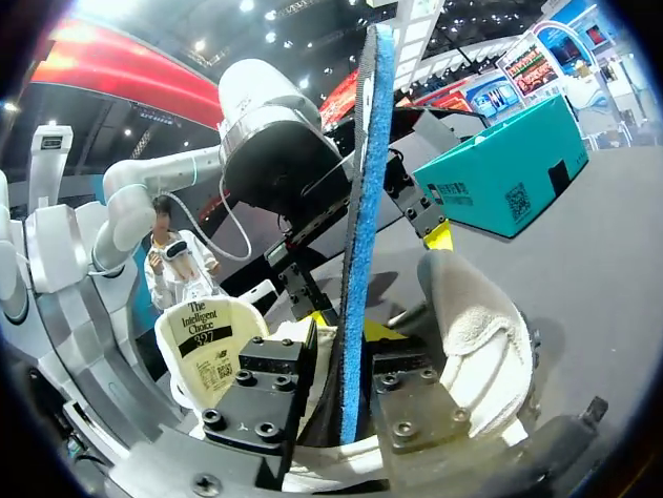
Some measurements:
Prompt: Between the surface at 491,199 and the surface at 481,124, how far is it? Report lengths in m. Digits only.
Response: 2.91

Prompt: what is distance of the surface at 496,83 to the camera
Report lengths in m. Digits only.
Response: 3.82

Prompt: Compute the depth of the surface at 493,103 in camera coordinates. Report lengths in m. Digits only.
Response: 4.17

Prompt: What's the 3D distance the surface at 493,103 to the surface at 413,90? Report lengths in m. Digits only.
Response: 2.54

